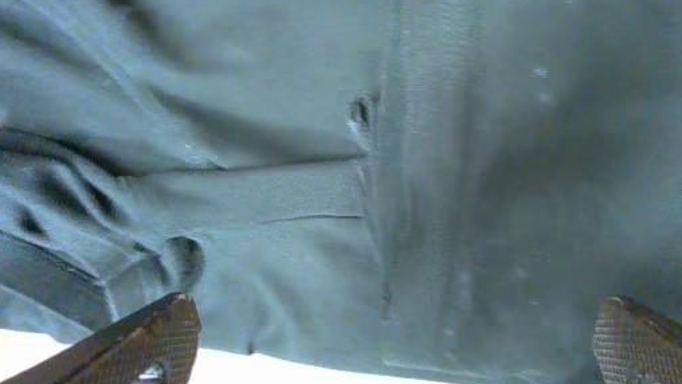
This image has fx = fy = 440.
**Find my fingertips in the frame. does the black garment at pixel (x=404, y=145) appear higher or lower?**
Higher.

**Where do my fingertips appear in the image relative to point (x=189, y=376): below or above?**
Above.

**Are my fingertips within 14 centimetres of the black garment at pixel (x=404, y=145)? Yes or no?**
Yes.

